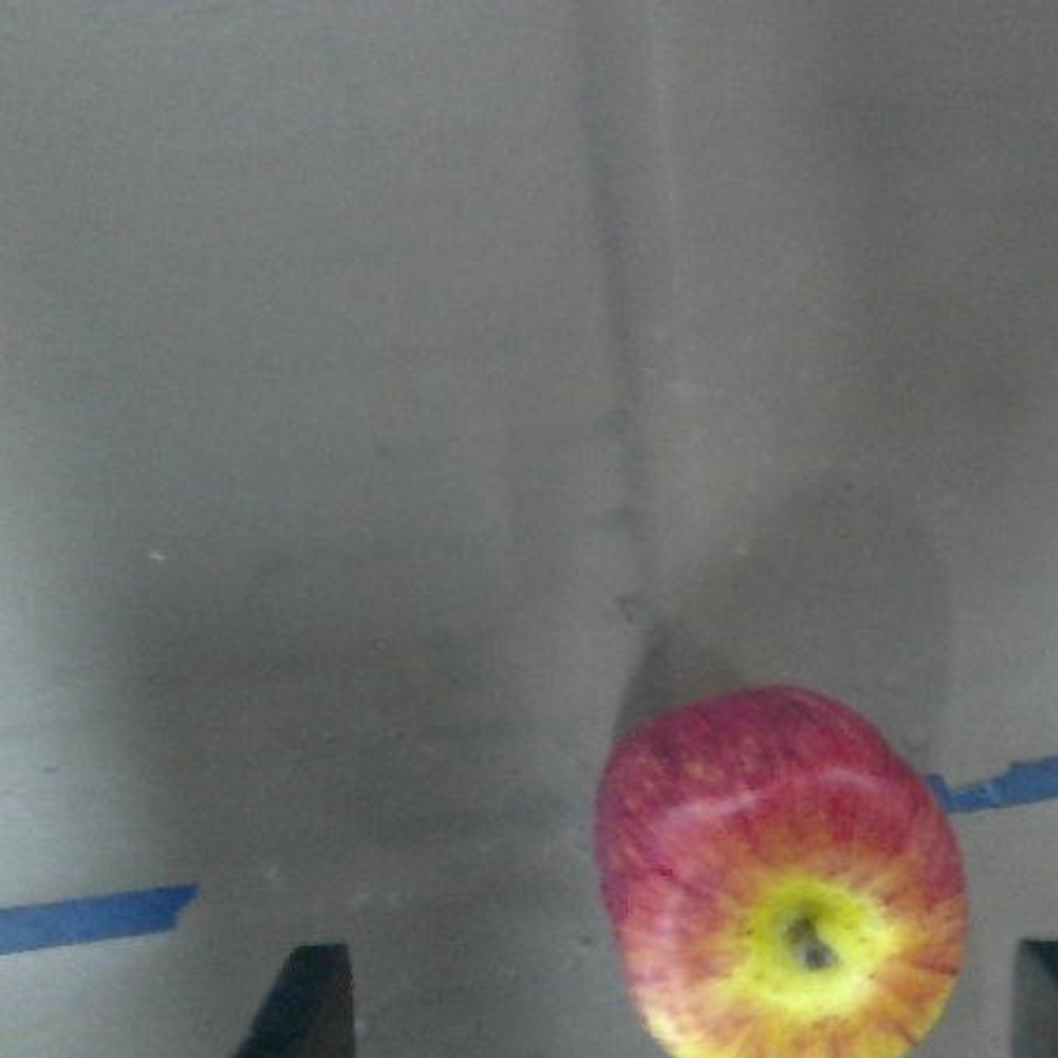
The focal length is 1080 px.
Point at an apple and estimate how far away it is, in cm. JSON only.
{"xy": [781, 858], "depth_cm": 18.1}
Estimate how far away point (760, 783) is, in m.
0.18
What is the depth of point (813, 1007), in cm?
18.7
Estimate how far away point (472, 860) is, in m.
0.24
